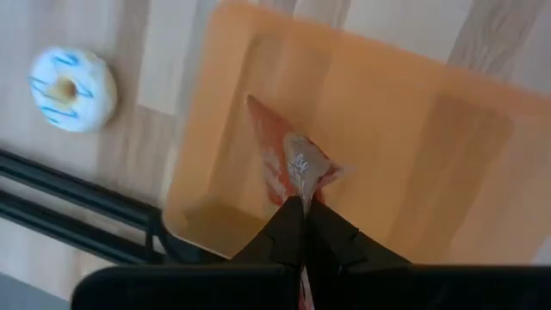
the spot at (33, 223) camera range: 31.2cm
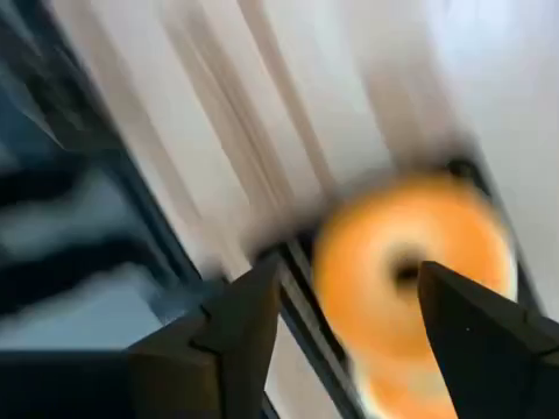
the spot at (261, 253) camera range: 23.5cm
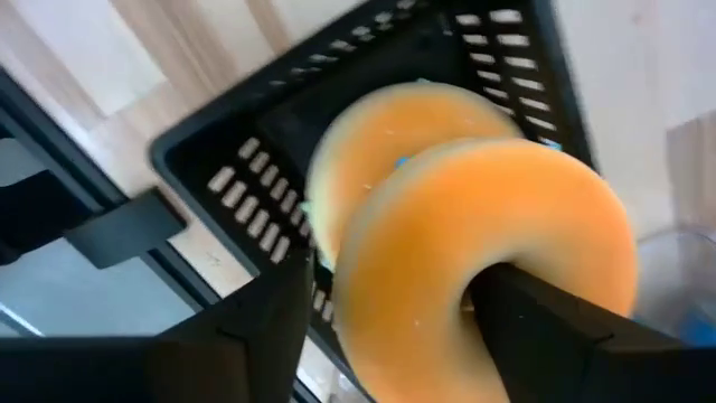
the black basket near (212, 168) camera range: 11.8cm
